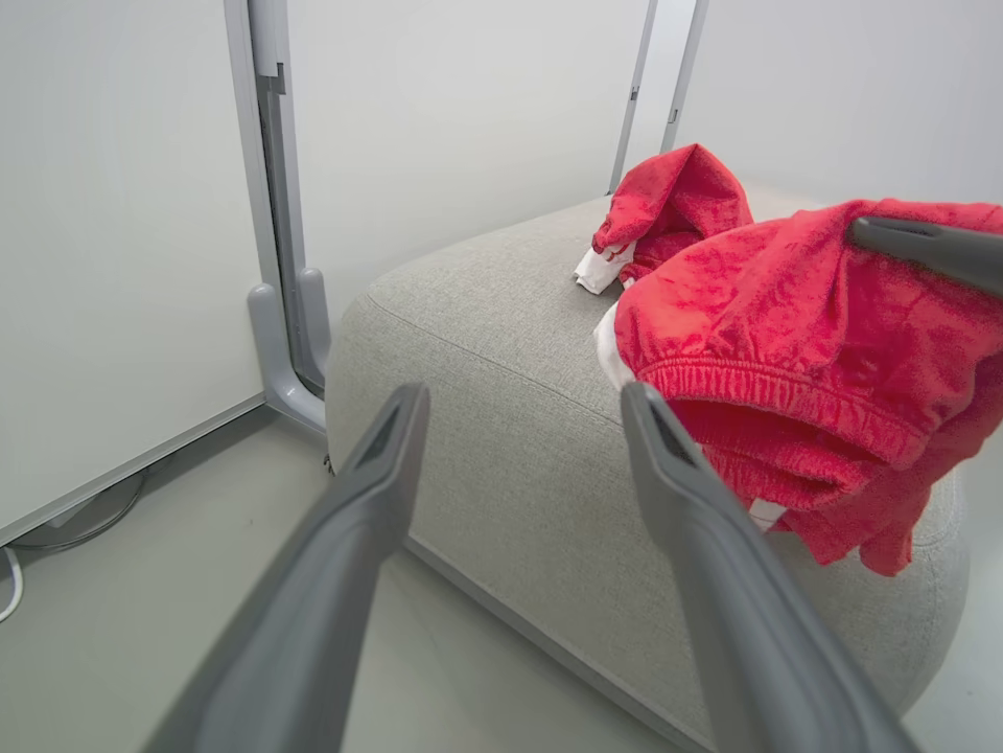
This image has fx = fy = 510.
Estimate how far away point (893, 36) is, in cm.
102.4
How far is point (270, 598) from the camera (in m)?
0.06
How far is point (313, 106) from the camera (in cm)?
63.6
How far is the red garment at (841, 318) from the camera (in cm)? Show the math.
Physical span ≈ 12.1 cm
Endpoints: (716, 234), (996, 424)
Span in the image = √((996 − 716)² + (424 − 234)²) = 338 px
Distance from the camera = focal length × physical span ÷ span in the image = 510 × 12.1 ÷ 338 = 18.3 cm
